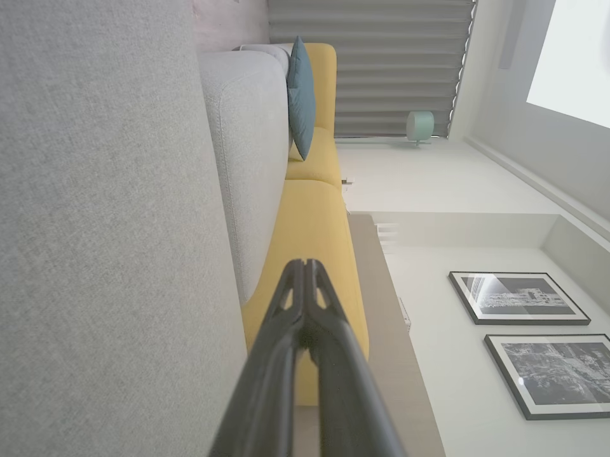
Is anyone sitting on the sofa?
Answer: No, nobody is there.
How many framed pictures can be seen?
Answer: There are two framed pictures.
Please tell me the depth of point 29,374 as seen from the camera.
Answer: 0.13 m
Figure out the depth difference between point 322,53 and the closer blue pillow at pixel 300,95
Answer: 1.00 m
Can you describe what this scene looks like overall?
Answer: The photo appears turned on its side and shows a bright room with a sofa in grey and yellow fabric, with a cushion resting on it. Framed black-and-white pictures and grey window blinds are visible beyond it. Dark gripper fingers reach in from the edge of the view.
